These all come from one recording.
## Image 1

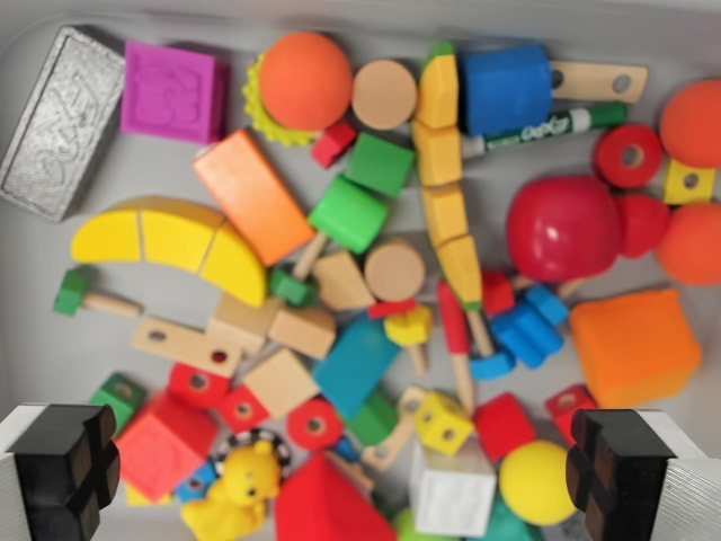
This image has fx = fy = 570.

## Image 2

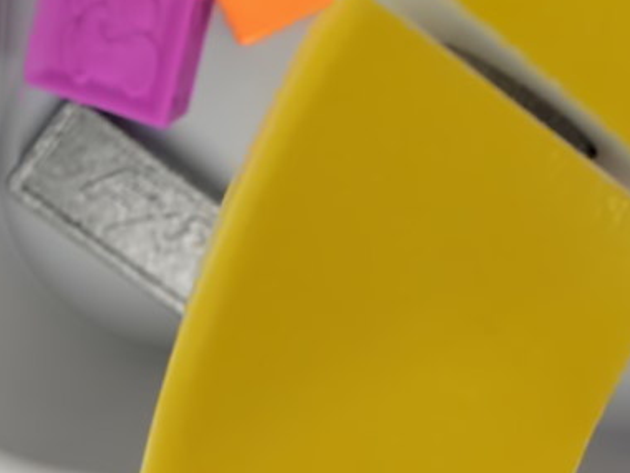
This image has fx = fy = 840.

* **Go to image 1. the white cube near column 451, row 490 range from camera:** 445 millimeters
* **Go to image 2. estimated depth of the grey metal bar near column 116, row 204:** 365 millimeters
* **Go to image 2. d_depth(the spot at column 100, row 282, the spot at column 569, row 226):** 311 millimeters
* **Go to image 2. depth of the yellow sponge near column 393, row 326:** 74 millimeters
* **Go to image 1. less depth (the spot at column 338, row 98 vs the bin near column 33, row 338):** the spot at column 338, row 98
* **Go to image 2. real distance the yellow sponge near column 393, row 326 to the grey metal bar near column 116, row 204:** 305 millimeters
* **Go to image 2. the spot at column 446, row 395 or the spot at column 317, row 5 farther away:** the spot at column 317, row 5
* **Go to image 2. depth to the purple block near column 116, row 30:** 327 millimeters
